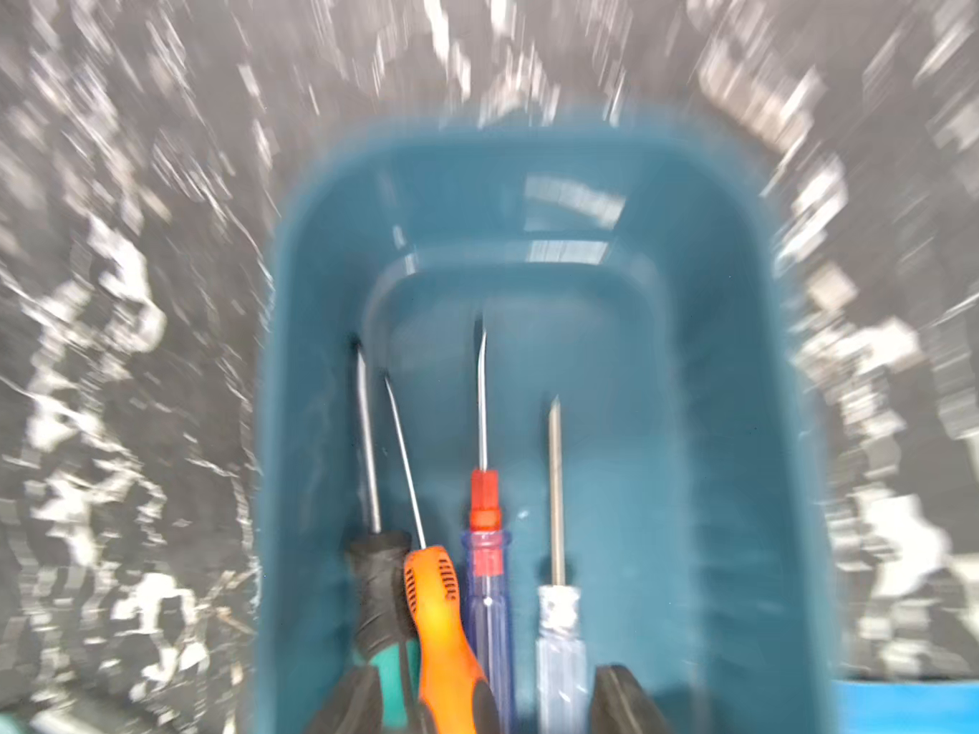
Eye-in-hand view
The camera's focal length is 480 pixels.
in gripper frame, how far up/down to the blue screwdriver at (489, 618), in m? down by 0.060 m
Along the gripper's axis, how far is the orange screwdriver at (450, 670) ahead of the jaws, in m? 0.051 m
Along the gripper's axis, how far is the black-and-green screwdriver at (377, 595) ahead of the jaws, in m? 0.068 m
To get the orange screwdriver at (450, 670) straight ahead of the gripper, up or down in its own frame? down
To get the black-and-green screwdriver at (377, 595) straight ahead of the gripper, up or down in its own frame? down
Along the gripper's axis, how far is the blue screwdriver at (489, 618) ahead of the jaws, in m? 0.072 m
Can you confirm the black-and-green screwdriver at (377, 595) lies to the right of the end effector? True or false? false
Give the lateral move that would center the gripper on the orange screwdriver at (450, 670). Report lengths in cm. left by 1.4 cm
